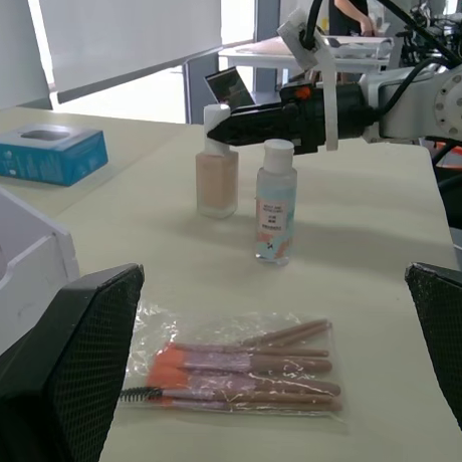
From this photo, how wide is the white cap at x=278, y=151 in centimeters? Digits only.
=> 2
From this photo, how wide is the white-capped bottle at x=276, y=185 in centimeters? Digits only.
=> 3
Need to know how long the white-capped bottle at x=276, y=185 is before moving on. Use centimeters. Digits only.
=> 11
